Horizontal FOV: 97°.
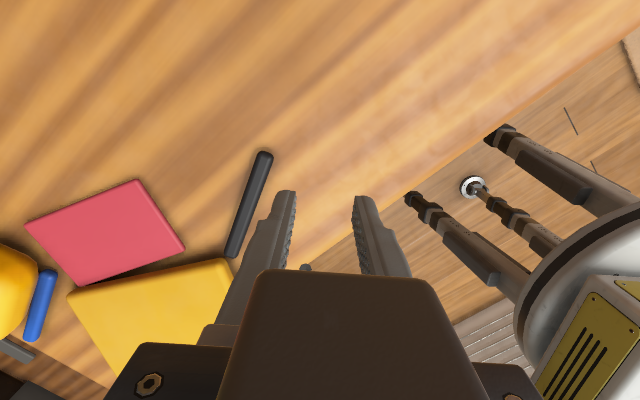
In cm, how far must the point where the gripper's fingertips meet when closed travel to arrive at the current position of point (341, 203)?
15.6

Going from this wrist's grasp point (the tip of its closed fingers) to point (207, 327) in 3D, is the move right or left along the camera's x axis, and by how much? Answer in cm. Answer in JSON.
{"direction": "left", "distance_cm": 3.1}

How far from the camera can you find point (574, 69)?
267 mm

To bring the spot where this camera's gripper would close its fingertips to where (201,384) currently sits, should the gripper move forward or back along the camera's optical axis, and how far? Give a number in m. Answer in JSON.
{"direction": "back", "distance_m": 0.117}

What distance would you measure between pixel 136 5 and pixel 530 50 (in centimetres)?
35.2

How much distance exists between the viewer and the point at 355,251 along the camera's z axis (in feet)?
4.193

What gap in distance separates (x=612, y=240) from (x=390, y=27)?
1.137ft

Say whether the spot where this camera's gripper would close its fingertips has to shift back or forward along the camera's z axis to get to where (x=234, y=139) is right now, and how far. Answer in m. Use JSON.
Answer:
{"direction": "forward", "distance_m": 0.126}

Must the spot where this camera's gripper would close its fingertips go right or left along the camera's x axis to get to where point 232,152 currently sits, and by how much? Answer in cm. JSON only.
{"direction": "left", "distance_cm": 9.5}

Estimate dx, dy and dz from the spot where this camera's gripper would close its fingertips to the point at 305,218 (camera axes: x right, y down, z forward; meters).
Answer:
(-0.019, 0.018, 0.163)

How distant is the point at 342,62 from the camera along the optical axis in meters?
0.264

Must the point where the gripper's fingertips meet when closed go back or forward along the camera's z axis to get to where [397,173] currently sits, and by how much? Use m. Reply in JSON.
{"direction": "forward", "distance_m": 0.139}

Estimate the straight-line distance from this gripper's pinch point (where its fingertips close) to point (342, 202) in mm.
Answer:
156

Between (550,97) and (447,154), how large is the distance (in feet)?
3.380

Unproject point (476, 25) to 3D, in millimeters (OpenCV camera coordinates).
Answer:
(138, -154, 251)

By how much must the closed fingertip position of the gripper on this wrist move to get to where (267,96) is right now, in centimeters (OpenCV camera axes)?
(-5.4, -10.4, 10.8)

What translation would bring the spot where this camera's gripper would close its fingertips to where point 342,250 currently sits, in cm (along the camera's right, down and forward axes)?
(9.8, 22.3, 110.8)

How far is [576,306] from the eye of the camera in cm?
31.8

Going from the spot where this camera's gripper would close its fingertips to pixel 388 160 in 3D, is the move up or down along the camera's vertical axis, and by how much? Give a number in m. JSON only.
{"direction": "up", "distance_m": 0.045}

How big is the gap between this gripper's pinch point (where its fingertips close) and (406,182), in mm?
172
